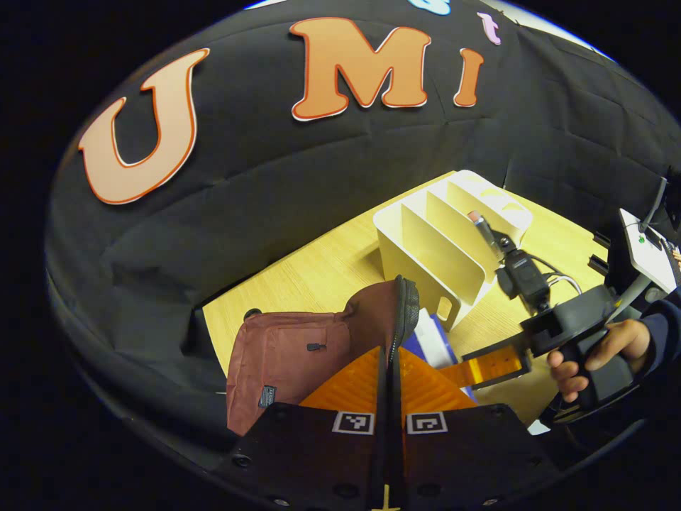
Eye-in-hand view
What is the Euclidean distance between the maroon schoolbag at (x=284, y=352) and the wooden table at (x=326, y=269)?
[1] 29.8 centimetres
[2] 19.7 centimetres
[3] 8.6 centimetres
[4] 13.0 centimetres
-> 1
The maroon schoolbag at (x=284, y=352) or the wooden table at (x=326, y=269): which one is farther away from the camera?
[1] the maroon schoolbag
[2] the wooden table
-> 2
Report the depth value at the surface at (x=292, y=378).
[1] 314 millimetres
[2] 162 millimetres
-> 1
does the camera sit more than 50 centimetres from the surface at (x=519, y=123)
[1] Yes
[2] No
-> 1
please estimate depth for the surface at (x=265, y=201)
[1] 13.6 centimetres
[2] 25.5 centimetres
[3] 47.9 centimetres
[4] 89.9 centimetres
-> 3
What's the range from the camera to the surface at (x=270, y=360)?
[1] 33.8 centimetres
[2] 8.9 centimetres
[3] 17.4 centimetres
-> 1
